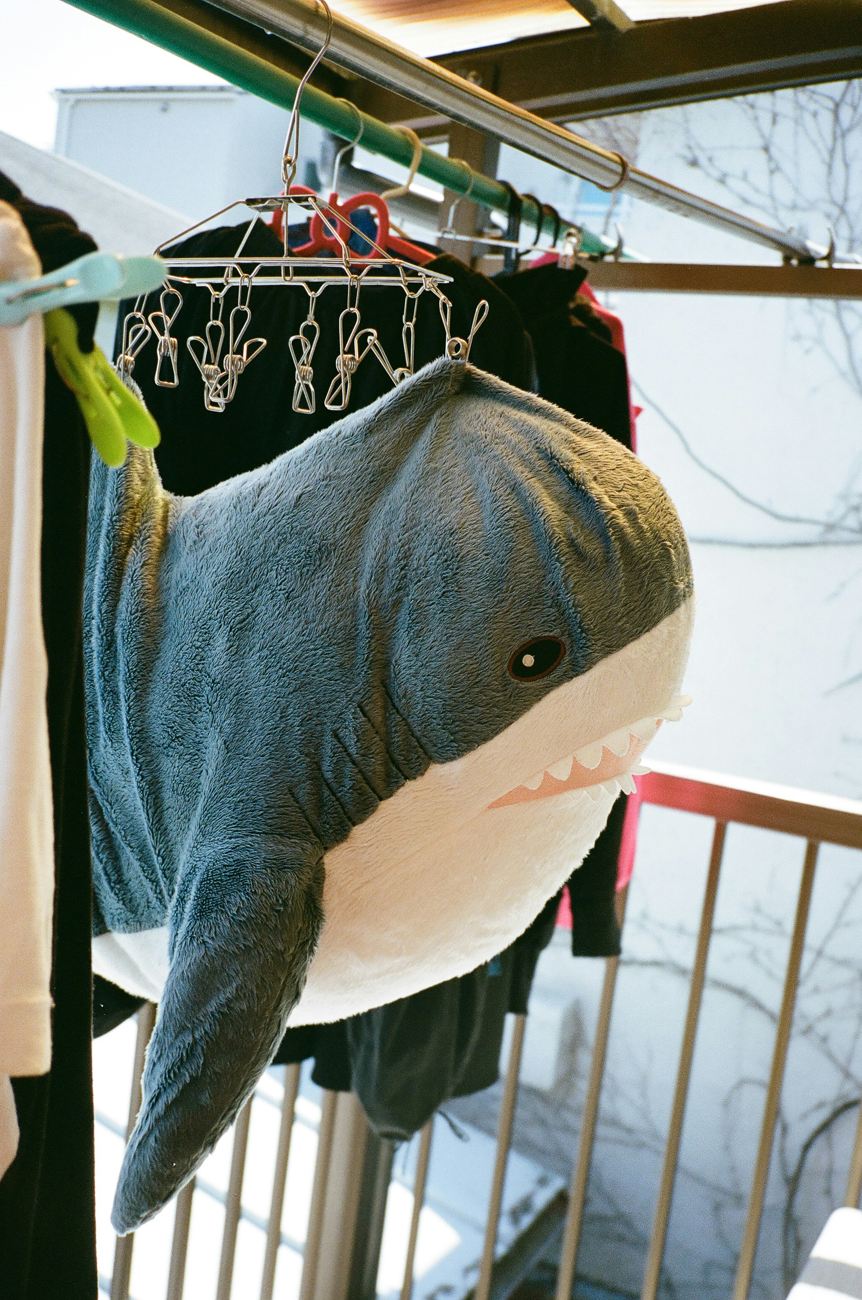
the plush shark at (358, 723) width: 324 mm
